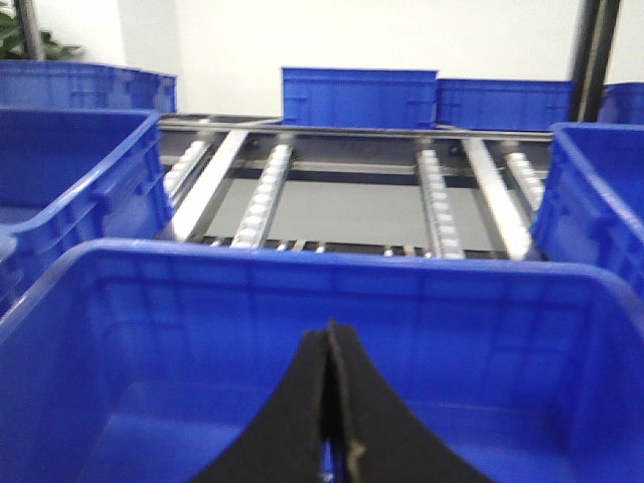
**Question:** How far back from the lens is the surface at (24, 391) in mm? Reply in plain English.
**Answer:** The depth is 333 mm.

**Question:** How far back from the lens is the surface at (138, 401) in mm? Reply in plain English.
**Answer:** The depth is 459 mm.

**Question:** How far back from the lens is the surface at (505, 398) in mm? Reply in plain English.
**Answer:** The depth is 444 mm.

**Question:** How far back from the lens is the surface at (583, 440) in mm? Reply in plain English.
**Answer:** The depth is 387 mm.

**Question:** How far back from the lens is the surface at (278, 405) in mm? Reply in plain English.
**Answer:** The depth is 82 mm.

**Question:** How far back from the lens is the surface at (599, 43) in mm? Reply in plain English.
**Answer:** The depth is 1535 mm.

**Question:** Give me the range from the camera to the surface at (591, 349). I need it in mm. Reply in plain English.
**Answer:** It's roughly 378 mm from the lens.

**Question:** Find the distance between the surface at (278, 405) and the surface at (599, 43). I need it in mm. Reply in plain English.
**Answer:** 1791 mm or so.

